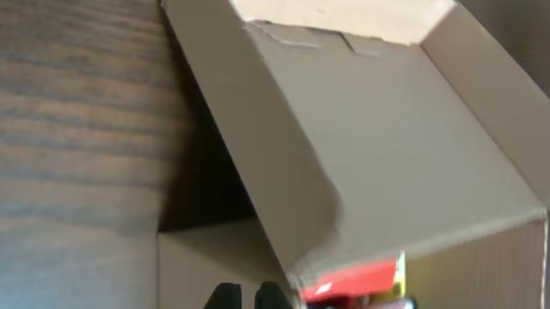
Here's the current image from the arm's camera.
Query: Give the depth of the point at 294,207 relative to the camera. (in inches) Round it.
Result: 6 in
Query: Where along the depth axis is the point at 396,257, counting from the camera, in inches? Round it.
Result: 7 in
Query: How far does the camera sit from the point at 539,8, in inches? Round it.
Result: 19 in
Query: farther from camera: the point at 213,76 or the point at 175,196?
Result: the point at 175,196
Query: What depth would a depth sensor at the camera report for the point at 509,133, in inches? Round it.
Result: 11 in
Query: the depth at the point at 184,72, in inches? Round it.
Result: 9 in
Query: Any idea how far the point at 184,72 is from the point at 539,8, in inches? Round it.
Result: 16 in
